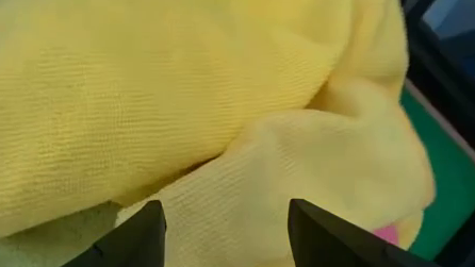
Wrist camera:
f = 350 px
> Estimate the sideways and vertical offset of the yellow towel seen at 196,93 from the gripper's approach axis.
left by 9 millimetres / up by 33 millimetres
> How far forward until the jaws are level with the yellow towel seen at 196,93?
47 millimetres
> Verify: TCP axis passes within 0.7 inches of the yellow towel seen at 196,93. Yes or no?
no
